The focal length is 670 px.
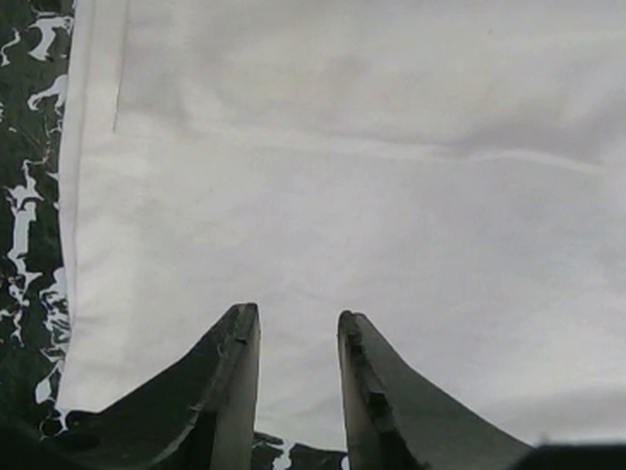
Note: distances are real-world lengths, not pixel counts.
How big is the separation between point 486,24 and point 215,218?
114 mm

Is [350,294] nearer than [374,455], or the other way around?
[374,455]

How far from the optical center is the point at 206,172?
0.235 meters

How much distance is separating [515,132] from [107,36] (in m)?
0.137

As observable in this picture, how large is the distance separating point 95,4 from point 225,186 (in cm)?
7.3

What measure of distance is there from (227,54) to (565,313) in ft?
0.542

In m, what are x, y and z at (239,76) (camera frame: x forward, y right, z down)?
(0.215, -0.024, -0.051)

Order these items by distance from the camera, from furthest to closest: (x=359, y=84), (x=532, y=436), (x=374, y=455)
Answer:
(x=532, y=436)
(x=359, y=84)
(x=374, y=455)

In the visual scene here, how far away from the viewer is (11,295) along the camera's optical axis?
0.879ft

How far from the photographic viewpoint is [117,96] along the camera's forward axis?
0.724ft

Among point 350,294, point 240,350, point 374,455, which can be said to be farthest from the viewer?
point 350,294

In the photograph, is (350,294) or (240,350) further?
(350,294)

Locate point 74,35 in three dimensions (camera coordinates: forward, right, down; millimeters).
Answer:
(212, -76, -64)

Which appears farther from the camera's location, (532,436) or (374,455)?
(532,436)

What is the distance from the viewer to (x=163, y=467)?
60 mm

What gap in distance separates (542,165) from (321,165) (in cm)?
7.7

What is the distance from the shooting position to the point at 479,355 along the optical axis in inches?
11.03

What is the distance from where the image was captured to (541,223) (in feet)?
0.803

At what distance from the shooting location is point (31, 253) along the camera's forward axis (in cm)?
25.7

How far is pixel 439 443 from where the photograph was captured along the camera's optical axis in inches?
2.99

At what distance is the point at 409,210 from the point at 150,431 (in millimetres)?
176

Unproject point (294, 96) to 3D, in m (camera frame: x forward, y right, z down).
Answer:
(0.219, -0.006, -0.045)

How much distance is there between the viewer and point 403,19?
206 millimetres
